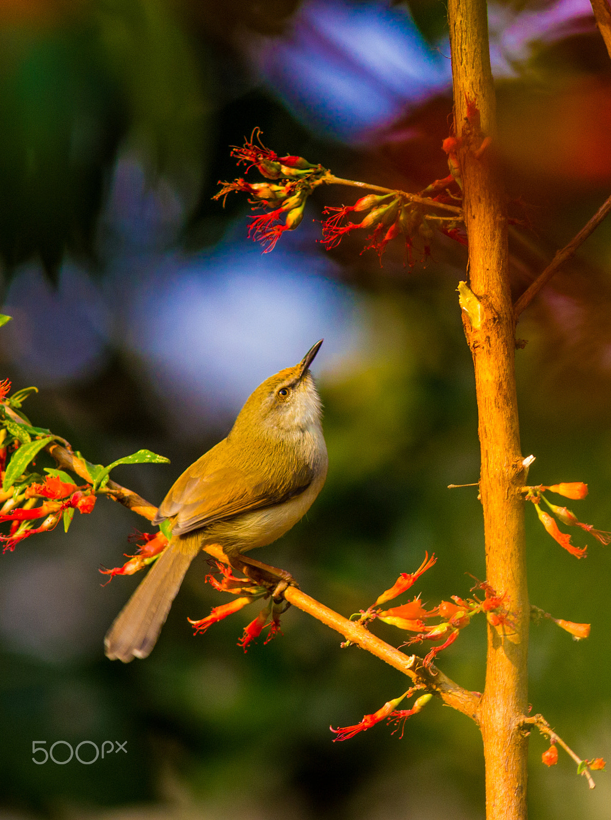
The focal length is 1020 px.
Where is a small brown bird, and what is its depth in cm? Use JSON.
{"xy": [235, 499], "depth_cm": 19.5}
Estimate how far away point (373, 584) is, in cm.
22.3
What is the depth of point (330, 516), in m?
0.231
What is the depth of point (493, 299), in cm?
14.0
